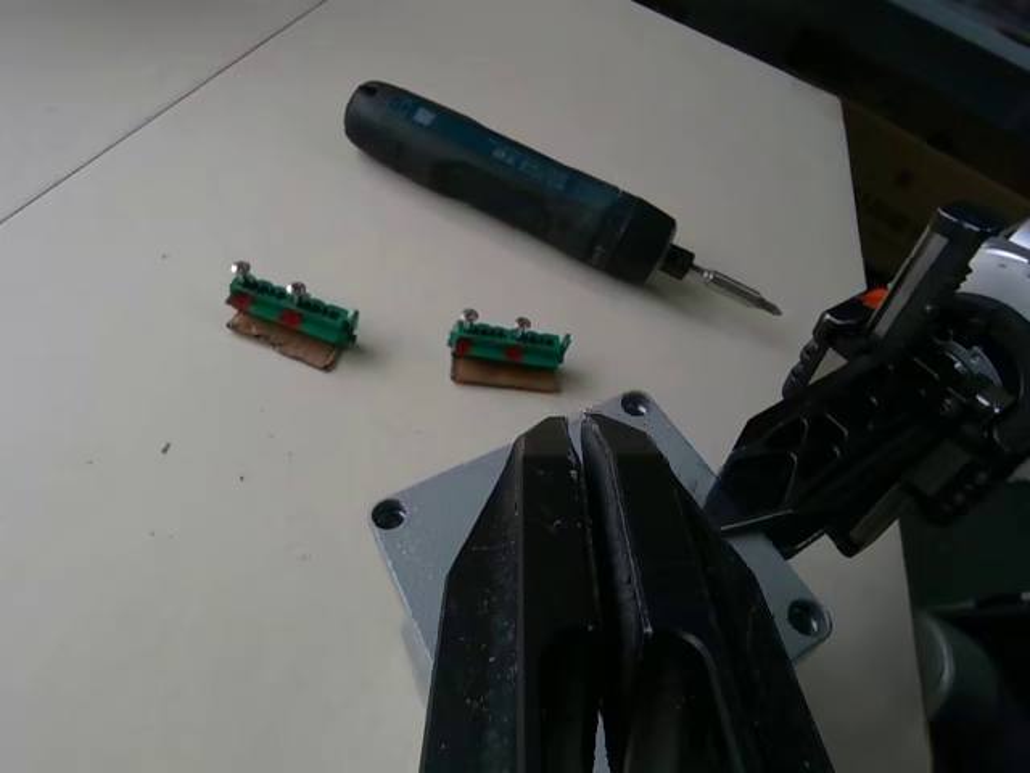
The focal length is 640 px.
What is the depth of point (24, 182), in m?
0.249
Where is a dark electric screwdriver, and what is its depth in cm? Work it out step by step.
Location: (599, 224)
Opposite edges: (347, 106), (774, 306)
Size in pixels = √((774 − 347)² + (306 − 106)²) = 472 px
Physical size ≈ 23.0 cm
Distance from the camera = focal length × physical size / size in pixels = 640 × 23.0 / 472 = 31.2 cm
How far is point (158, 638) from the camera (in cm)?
17.3
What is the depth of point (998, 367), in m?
0.153
